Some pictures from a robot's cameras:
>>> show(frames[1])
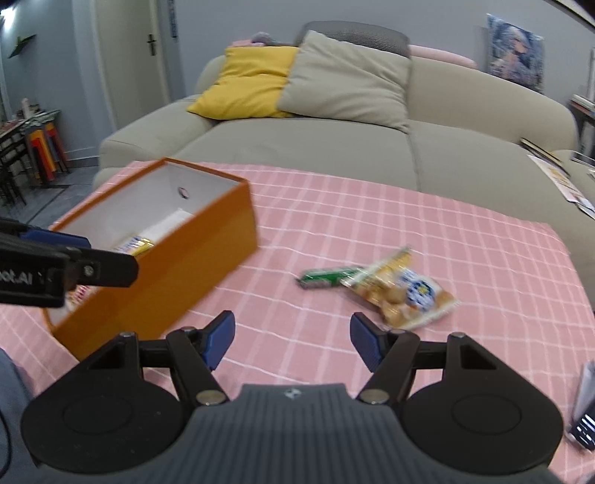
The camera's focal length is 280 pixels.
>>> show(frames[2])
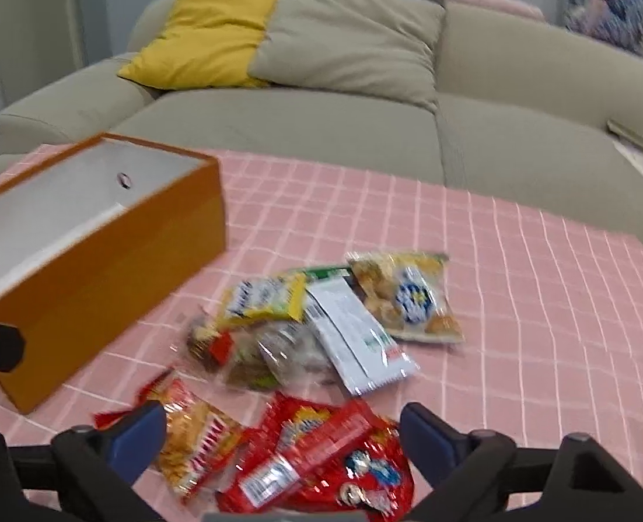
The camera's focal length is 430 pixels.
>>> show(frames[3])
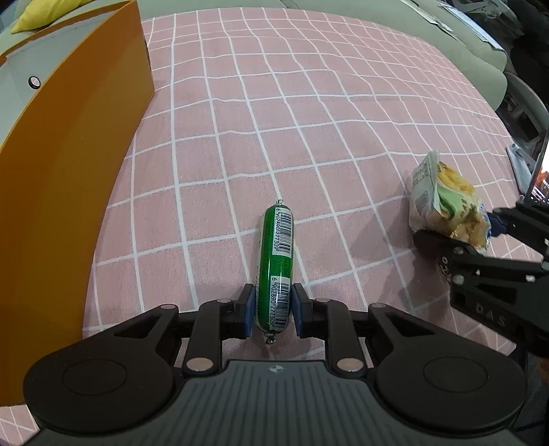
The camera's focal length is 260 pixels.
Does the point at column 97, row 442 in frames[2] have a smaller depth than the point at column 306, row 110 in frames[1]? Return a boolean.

true

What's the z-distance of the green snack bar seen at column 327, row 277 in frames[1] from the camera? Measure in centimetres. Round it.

35 cm

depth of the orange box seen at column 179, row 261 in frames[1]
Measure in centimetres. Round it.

29 cm

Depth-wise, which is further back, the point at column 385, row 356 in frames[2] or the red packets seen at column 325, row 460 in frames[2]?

the point at column 385, row 356 in frames[2]

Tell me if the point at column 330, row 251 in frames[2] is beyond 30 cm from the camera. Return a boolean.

true

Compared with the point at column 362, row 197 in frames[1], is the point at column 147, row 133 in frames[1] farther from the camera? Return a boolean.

true

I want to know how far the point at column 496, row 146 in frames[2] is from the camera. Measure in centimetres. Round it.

83 cm

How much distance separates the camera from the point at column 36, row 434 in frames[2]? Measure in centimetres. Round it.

29 cm

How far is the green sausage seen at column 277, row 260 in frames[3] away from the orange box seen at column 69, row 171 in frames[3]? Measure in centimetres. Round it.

14 cm

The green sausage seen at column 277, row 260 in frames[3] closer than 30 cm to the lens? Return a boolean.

true

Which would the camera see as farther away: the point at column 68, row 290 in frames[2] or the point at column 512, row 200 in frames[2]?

the point at column 512, row 200 in frames[2]

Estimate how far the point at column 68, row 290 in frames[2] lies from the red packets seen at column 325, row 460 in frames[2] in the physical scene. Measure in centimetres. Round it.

24 cm

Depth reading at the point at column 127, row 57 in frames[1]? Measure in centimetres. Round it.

175 cm

